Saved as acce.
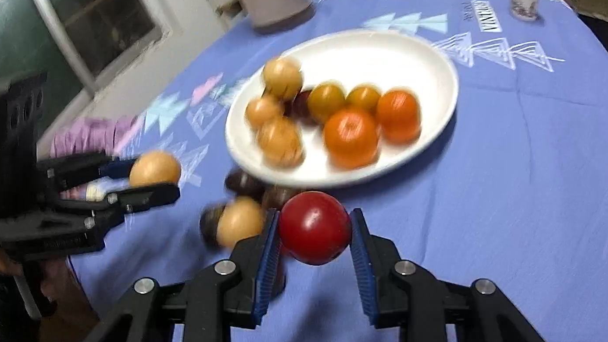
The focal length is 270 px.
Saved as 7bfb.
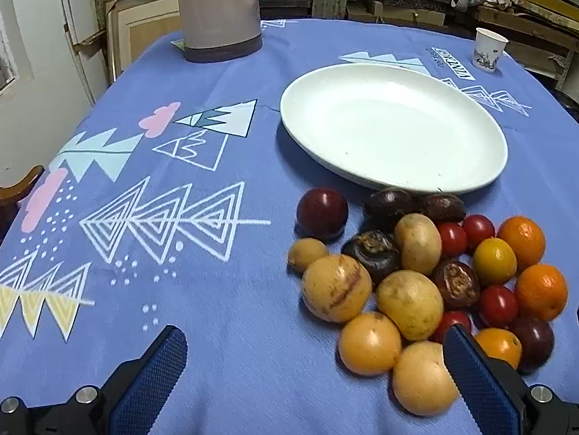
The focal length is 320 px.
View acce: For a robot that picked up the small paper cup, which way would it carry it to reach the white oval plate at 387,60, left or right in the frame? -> left
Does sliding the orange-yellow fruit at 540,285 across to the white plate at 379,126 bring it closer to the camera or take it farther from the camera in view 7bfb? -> farther
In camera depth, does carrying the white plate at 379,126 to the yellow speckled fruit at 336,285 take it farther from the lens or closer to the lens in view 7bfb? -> closer
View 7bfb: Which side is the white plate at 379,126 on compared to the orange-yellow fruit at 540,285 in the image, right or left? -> left
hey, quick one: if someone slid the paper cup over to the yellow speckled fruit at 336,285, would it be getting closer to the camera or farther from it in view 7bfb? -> closer
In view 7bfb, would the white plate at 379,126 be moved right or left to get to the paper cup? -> right
